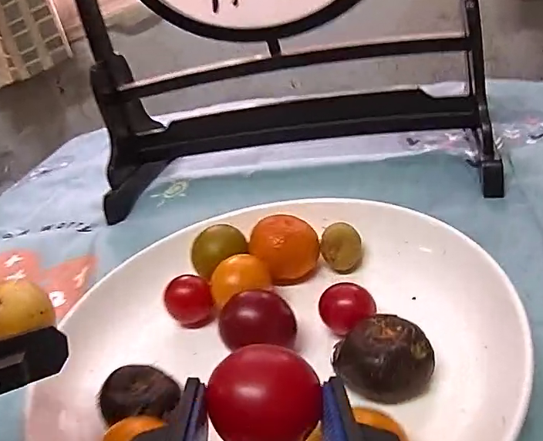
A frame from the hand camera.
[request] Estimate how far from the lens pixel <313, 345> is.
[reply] The depth is 0.248m.
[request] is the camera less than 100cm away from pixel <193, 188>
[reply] Yes.
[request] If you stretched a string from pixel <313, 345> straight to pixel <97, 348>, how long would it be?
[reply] Roughly 0.131m.
